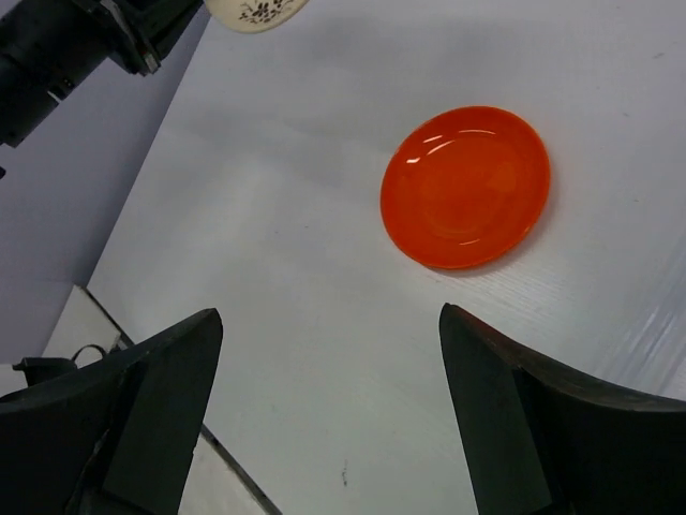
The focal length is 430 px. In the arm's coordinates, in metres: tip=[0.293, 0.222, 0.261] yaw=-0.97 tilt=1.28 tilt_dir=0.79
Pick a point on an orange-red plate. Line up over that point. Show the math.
Orange-red plate: at (465, 185)
Where the gripper would land: (498, 369)
Error right in the image ≈ -0.003 m
Error up in the image ≈ 0.160 m
Image right, in the arm's axes = (cos(yaw), sin(yaw)) = (cos(-0.97), sin(-0.97)) = (0.565, -0.825)
Image up, in the arm's axes = (-sin(yaw), cos(yaw)) = (0.825, 0.565)
Move = error right × image right + error up × image up = -0.003 × (0.565, -0.825) + 0.160 × (0.825, 0.565) = (0.130, 0.093) m
Target = tip + move = (0.293, 0.222) + (0.130, 0.093) = (0.423, 0.315) m
Length of the move = √(0.130² + 0.093²) = 0.160 m
Already lined up (within 0.02 m)? 0.160 ≥ 0.02, so no
